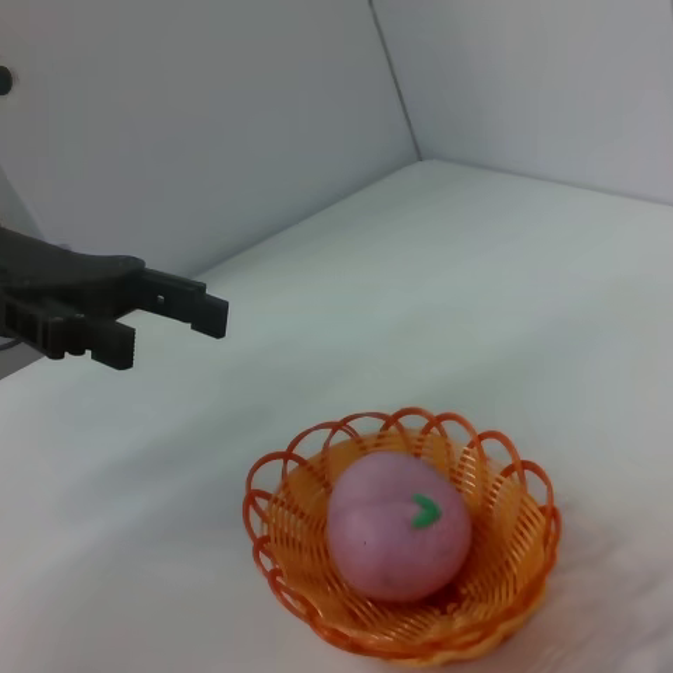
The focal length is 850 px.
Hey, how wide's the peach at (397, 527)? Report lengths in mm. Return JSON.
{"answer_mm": 66}
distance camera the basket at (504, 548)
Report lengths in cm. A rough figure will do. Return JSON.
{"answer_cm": 39}
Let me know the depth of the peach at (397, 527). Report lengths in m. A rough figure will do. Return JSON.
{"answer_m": 0.37}
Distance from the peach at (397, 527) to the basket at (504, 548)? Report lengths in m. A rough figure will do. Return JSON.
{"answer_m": 0.05}
